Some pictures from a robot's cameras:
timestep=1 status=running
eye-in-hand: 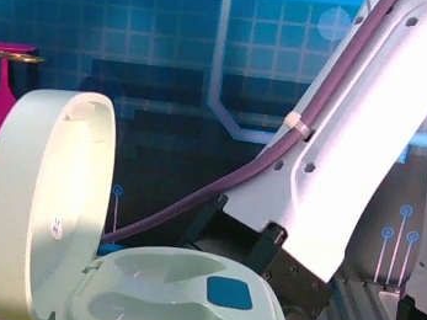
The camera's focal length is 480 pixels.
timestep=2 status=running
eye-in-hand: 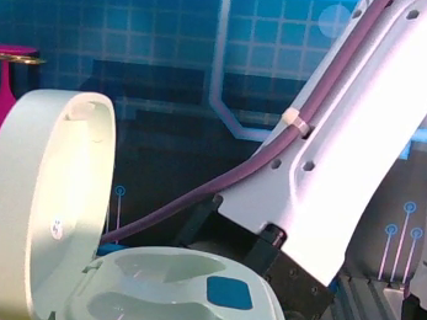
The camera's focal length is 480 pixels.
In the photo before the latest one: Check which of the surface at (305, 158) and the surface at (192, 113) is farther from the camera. surface at (192, 113)
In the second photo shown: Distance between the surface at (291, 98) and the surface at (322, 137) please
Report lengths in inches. 19.2
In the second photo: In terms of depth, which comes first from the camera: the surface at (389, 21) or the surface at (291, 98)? surface at (389, 21)
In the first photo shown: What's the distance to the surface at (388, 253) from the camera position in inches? 29.6
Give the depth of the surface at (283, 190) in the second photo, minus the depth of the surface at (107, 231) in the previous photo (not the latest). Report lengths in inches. -21.9
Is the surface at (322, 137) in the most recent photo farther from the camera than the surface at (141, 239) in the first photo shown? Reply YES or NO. NO
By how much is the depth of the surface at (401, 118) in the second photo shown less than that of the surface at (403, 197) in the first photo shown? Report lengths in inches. 18.8
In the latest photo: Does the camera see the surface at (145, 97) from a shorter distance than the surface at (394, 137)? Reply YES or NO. NO
